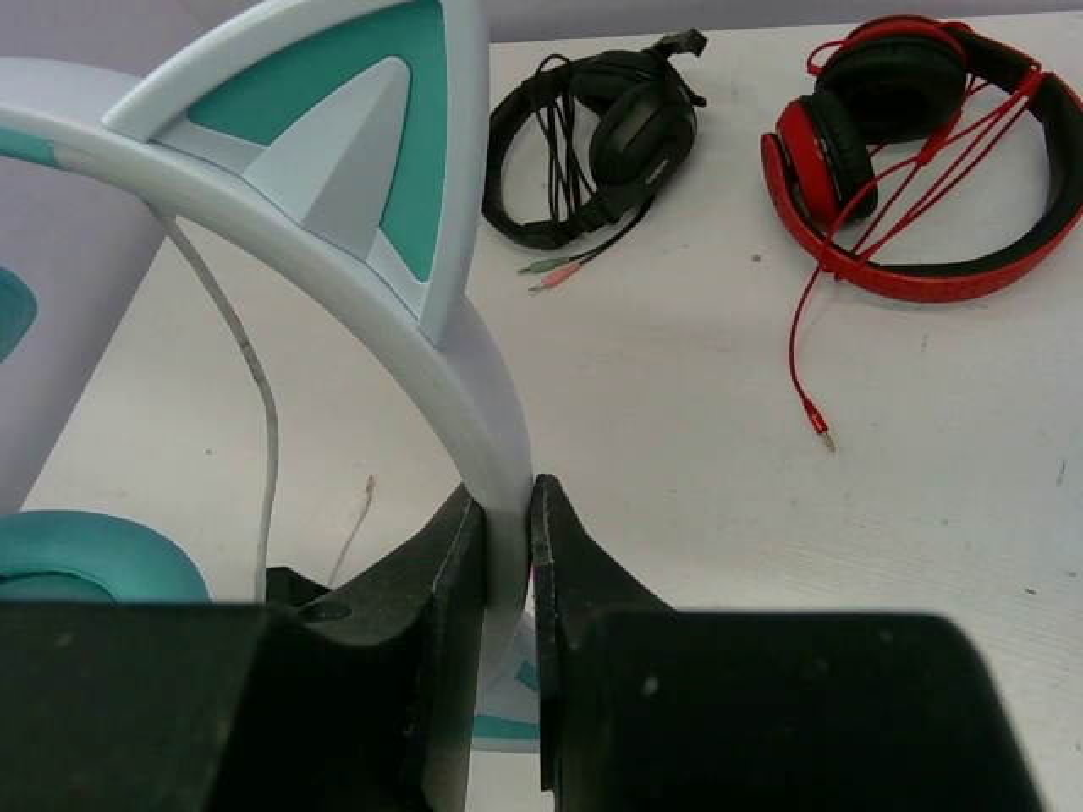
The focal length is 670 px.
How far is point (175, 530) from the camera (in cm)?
62.6
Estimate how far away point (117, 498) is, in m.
0.675
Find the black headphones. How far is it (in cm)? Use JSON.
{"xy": [637, 93], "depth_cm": 48.0}
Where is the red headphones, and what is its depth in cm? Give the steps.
Pixel: (892, 80)
Endpoints: (851, 281), (1008, 46)
Size in pixels = sqrt((1008 - 851)^2 + (281 - 46)^2) = 283 px
True size ≈ 17.3 cm
Depth = focal length * true size / size in pixels = 670 * 17.3 / 283 = 41.0 cm
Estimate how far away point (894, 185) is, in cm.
45.1
